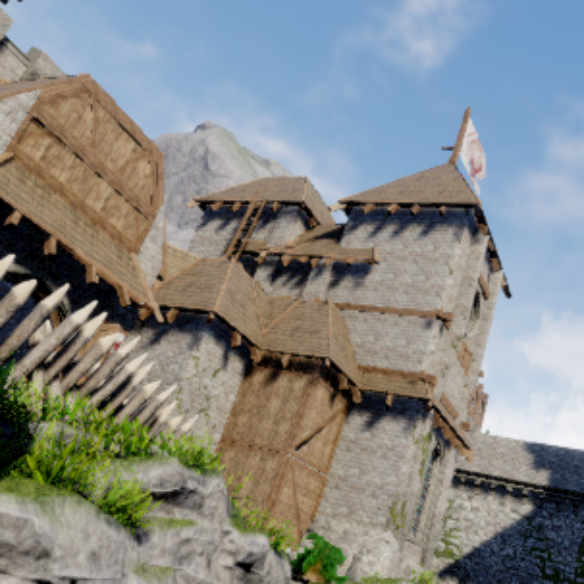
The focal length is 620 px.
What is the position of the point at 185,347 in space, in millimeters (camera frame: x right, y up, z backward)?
(-3403, -2023, -21950)

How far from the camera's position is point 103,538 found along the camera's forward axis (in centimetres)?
799

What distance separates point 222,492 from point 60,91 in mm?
11397

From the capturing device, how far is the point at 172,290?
23918 millimetres

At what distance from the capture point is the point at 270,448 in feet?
71.0

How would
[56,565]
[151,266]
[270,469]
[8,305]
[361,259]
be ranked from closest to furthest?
[56,565], [8,305], [151,266], [270,469], [361,259]

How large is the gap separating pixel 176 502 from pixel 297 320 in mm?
15490

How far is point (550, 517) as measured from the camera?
33186 millimetres

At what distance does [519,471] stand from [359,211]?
61.6 feet

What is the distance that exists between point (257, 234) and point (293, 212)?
2.20 meters

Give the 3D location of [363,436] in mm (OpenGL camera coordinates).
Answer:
(2900, -5724, -23619)

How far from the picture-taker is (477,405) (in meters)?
65.5

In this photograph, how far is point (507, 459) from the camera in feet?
117

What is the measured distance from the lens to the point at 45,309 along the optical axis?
33.7ft

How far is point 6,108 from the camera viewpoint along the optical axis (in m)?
16.1

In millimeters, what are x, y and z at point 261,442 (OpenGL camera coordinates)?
(-941, -5408, -21982)

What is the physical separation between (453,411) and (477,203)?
30.0 ft

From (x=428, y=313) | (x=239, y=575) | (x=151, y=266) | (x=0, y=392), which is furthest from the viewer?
(x=428, y=313)

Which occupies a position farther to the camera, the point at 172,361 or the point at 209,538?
the point at 172,361

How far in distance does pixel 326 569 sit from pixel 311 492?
3.51 meters

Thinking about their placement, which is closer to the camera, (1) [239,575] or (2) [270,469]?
(1) [239,575]

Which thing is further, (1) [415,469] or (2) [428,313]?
(2) [428,313]

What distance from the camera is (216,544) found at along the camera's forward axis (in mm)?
10656
